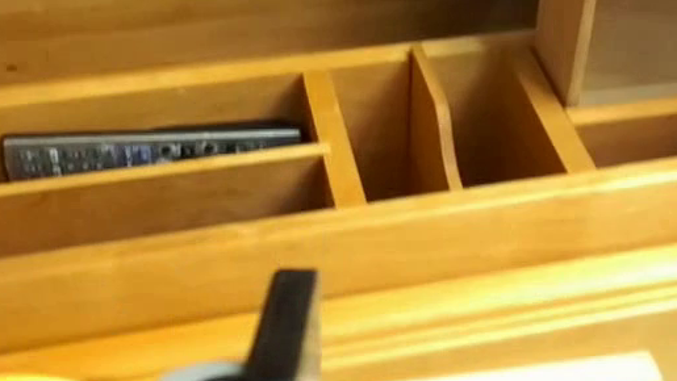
[request] Depth to point (x=665, y=146), please.
[reply] 61.5 centimetres
[request] Let me know whether the remote at (x=149, y=149) is farther from the camera than 93 centimetres.
[reply] Nope
[request] How far from the camera would you say point (x=242, y=202) is?
[reply] 58.4 centimetres
[request] Quick sanity check: point (x=609, y=59) more than 30 centimetres out from the camera?
[reply] Yep
